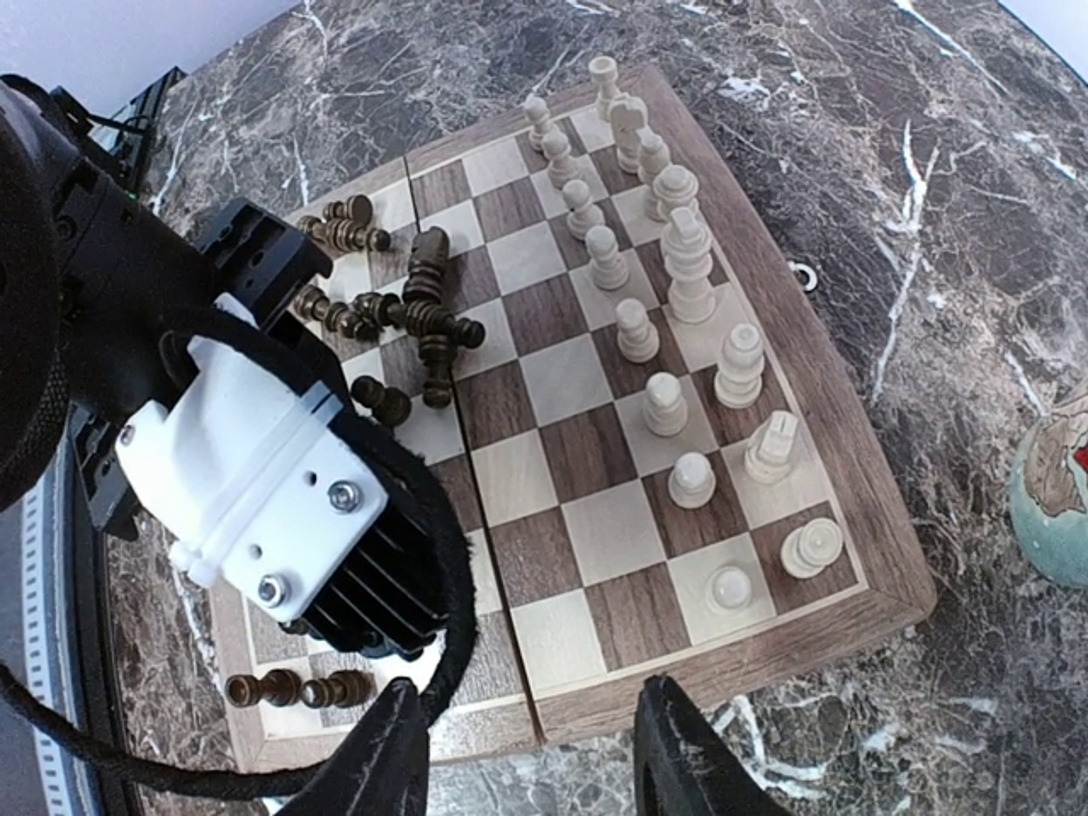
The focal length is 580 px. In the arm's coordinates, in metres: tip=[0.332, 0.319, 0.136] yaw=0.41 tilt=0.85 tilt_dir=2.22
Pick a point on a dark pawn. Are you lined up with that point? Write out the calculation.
Dark pawn: at (391, 407)
Going straight down, the gripper lands at: (605, 665)
Error right in the picture ≈ -0.081 m
Error up in the picture ≈ 0.099 m
Picture right, in the arm's axes = (cos(yaw), sin(yaw)) = (cos(0.41), sin(0.41)) = (0.917, 0.399)
Picture up, in the arm's axes = (-sin(yaw), cos(yaw)) = (-0.399, 0.917)
Move = error right × picture right + error up × picture up = -0.081 × (0.917, 0.399) + 0.099 × (-0.399, 0.917) = (-0.114, 0.058) m
Target = tip + move = (0.332, 0.319) + (-0.114, 0.058) = (0.218, 0.377) m
Distance to move = √((-0.114)² + 0.058²) = 0.128 m
Lined up (within 0.02 m)? 0.128 ≥ 0.02, so no
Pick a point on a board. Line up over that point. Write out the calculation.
Board: at (595, 565)
Going straight down, the gripper lands at: (605, 665)
Error right in the picture ≈ -0.002 m
Error up in the picture ≈ 0.035 m
Picture right, in the arm's axes = (cos(yaw), sin(yaw)) = (cos(0.41), sin(0.41)) = (0.917, 0.399)
Picture up, in the arm's axes = (-sin(yaw), cos(yaw)) = (-0.399, 0.917)
Move = error right × picture right + error up × picture up = -0.002 × (0.917, 0.399) + 0.035 × (-0.399, 0.917) = (-0.016, 0.031) m
Target = tip + move = (0.332, 0.319) + (-0.016, 0.031) = (0.316, 0.350) m
Distance to move = √((-0.016)² + 0.031²) = 0.035 m
Already lined up (within 0.02 m)? 0.035 ≥ 0.02, so no
